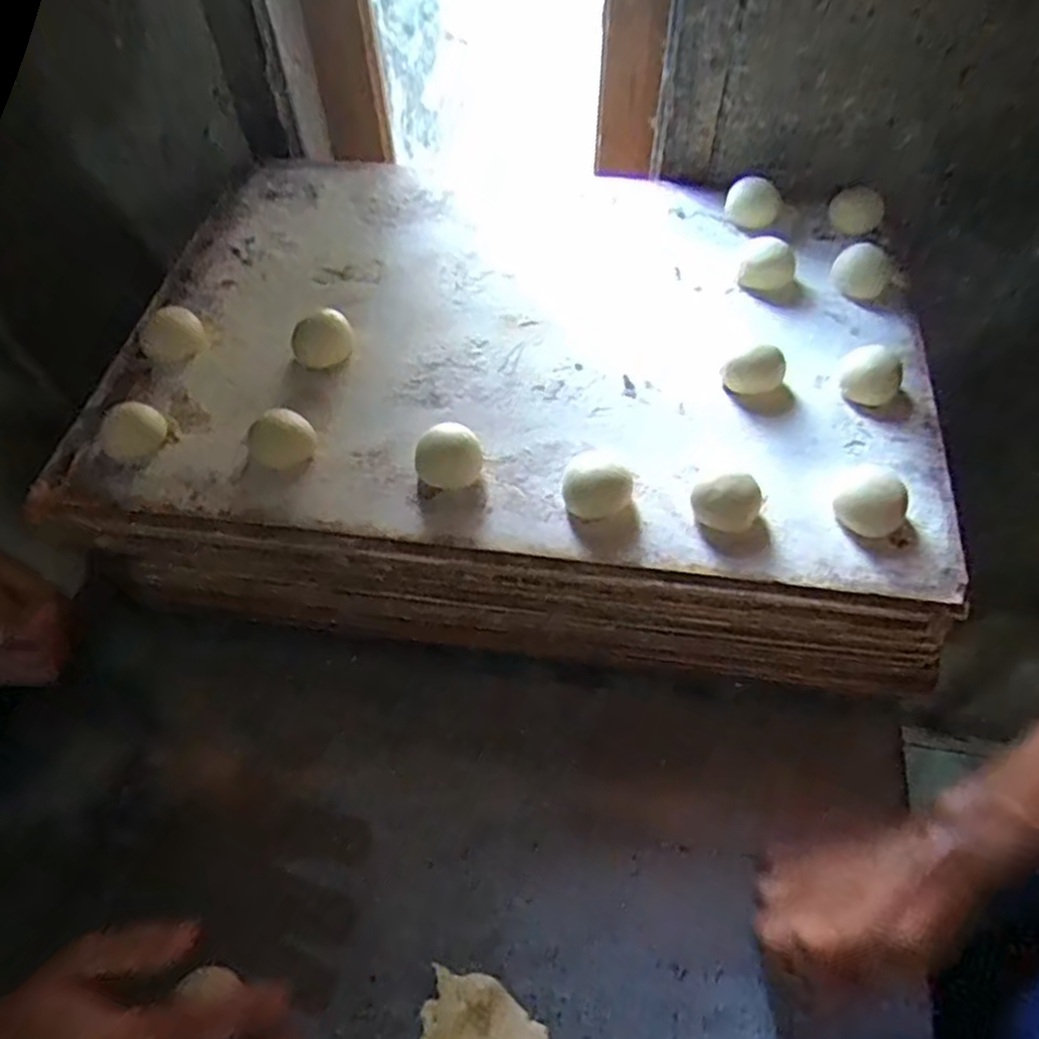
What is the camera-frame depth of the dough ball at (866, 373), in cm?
49.4
